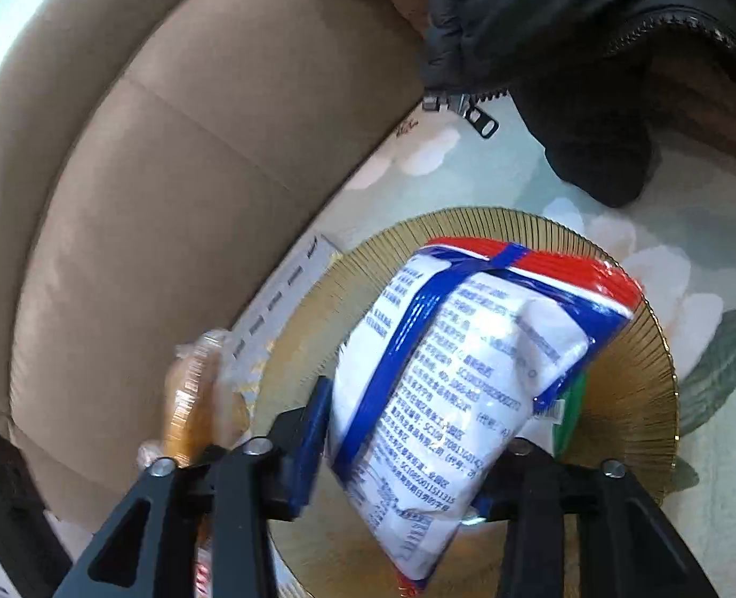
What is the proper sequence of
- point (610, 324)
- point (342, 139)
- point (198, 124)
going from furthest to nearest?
point (342, 139)
point (198, 124)
point (610, 324)

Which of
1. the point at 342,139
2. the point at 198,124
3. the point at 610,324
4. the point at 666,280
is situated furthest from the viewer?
the point at 342,139

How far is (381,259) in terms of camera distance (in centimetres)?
25.2

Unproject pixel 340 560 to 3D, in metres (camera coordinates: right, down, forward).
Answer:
(-0.020, 0.160, 0.153)

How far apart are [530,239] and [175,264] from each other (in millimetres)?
376

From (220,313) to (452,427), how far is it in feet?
1.33

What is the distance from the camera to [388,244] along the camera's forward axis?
0.25 m

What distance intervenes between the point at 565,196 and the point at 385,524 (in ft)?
0.96

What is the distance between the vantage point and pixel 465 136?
1.045 feet

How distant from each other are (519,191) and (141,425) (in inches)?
24.14

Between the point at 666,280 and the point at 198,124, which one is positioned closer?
the point at 666,280

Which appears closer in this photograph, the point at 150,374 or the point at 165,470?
the point at 165,470

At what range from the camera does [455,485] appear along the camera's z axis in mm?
66

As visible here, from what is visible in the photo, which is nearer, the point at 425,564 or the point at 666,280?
the point at 425,564

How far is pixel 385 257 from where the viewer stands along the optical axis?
252 mm

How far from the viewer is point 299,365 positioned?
25.2cm

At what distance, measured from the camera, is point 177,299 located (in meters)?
0.37

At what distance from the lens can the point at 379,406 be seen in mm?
85

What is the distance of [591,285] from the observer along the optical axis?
66 millimetres

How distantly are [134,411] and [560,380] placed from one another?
55.9 centimetres

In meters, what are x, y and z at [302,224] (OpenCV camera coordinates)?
(-0.086, -0.097, 0.412)

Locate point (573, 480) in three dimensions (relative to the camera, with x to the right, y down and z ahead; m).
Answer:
(0.054, 0.048, 0.064)

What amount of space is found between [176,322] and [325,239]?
9.02 inches
